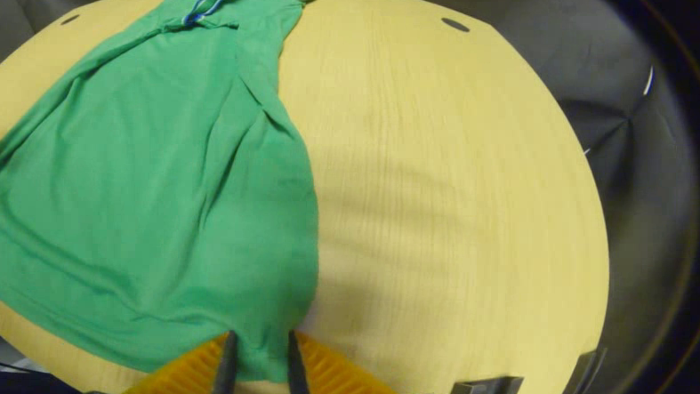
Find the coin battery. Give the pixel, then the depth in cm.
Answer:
This photo doesn't show any coin battery.
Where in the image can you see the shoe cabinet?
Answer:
I can't spot any shoe cabinet.
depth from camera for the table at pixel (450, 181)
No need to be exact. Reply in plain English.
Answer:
20cm.
